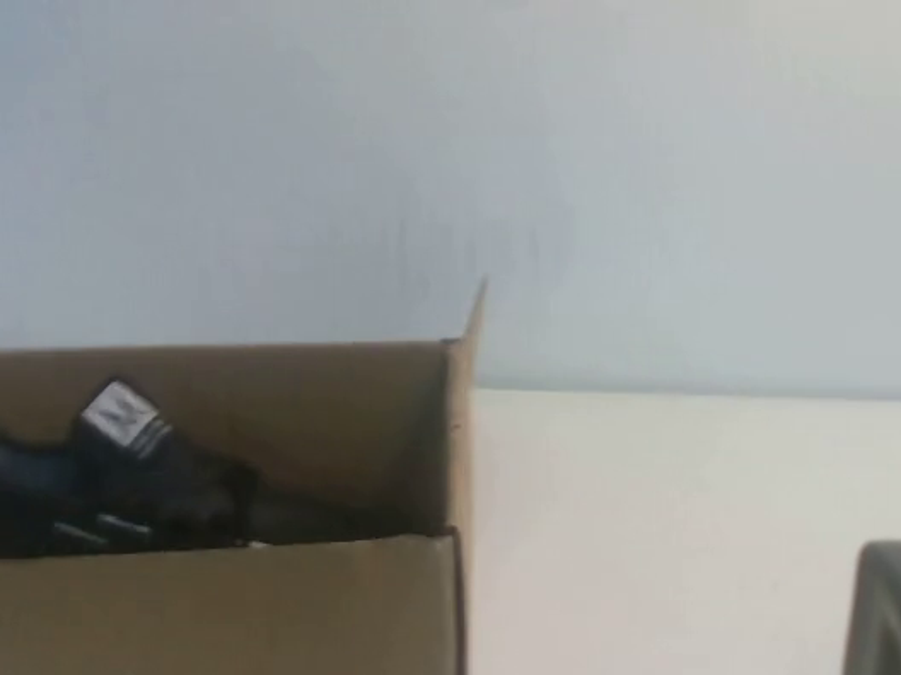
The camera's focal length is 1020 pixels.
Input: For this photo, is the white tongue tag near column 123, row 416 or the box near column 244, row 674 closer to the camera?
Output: the box
